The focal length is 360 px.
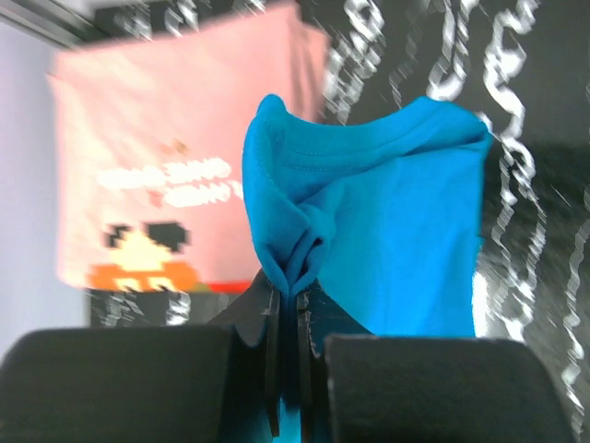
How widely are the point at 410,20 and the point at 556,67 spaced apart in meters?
0.108

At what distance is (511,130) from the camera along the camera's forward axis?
25.9 cm

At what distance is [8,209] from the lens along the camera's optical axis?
0.336 metres

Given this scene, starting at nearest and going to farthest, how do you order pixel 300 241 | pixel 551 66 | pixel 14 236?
1. pixel 300 241
2. pixel 551 66
3. pixel 14 236

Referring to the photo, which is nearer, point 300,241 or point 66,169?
point 300,241

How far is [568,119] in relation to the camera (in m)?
0.249

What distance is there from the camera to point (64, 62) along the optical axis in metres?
0.335

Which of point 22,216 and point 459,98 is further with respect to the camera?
point 22,216

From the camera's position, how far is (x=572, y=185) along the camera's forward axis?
0.250m

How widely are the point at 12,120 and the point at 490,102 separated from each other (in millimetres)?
417

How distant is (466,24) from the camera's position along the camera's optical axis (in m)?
0.263

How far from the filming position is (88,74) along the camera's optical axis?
12.92 inches

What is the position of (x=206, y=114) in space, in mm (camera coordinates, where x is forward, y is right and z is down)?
(299, -75, -92)

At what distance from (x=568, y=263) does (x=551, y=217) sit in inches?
1.36

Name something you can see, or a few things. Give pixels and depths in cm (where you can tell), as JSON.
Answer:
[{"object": "folded teal-blue t-shirt", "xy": [388, 221]}, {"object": "pixel graphic", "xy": [143, 256], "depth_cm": 31.7}]

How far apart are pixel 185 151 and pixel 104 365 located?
0.963ft

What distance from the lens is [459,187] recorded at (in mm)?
216

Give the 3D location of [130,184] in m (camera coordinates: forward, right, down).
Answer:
(0.316, -0.147, -0.036)
